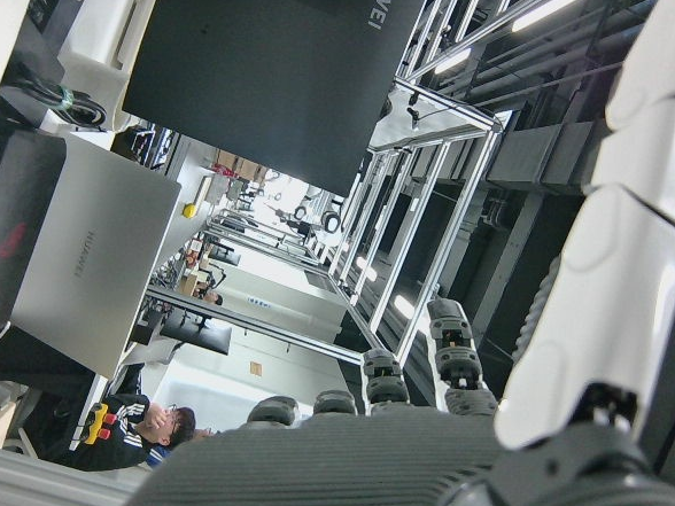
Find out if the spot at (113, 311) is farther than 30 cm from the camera yes
